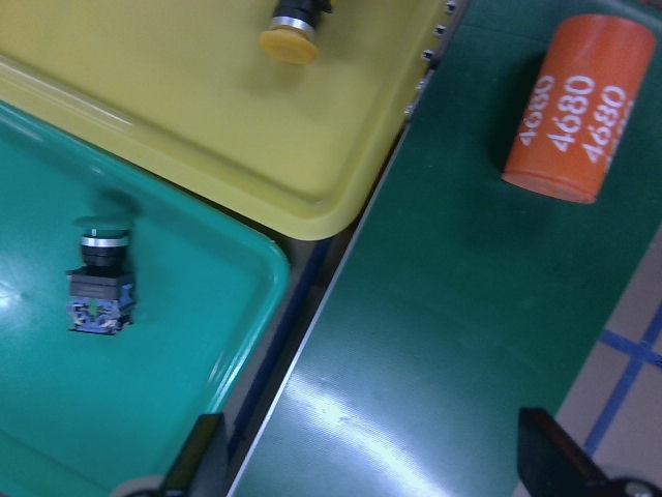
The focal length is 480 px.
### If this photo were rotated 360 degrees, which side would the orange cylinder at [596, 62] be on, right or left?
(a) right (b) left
(a) right

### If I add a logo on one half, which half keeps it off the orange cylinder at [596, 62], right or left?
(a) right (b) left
(b) left

